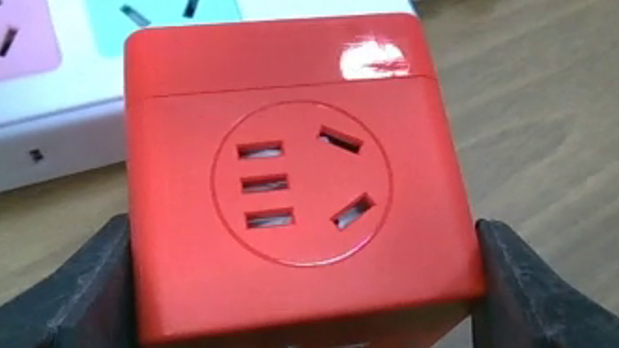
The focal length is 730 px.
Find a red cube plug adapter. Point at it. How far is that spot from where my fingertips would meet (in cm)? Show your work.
Where the fingertips would meet: pixel (324, 236), depth ≈ 14.9 cm
Red cube plug adapter: pixel (303, 238), depth ≈ 12.5 cm
Ahead = object depth - fingertip depth = 12.5 - 14.9 = -2.4 cm
Right of the fingertips ≈ -0.3 cm
Down from the fingertips ≈ -0.2 cm
Distance = √(ahead² + right² + down²) = √((-2.4)² + (-0.3)² + (-0.2)²) = 2.4 cm
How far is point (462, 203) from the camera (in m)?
0.134
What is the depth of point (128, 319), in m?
0.117
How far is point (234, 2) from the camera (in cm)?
17.7
